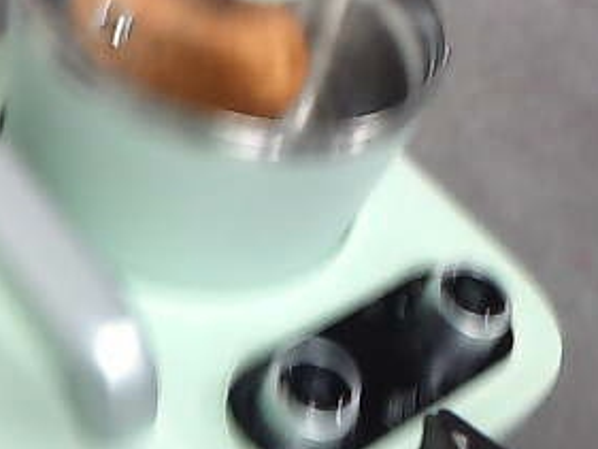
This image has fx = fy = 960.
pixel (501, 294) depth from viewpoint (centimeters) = 38.1
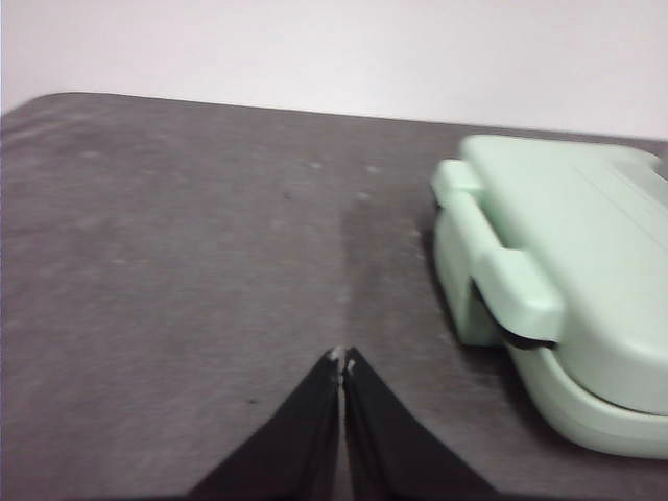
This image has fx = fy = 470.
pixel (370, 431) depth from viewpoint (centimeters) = 8.1
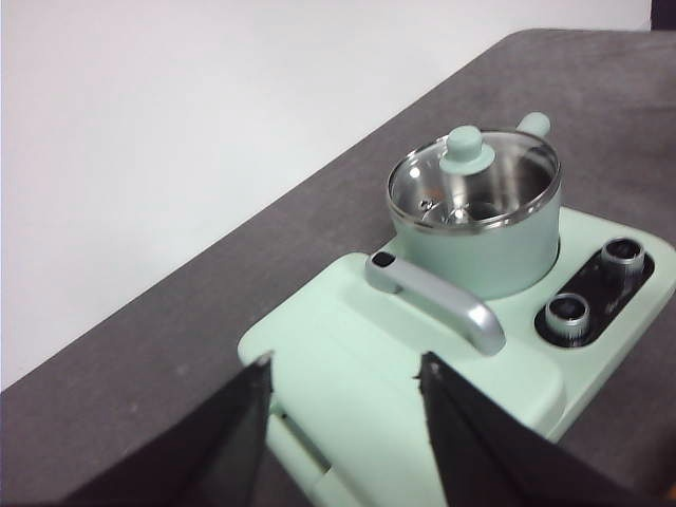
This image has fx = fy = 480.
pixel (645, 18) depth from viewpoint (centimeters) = 143.0
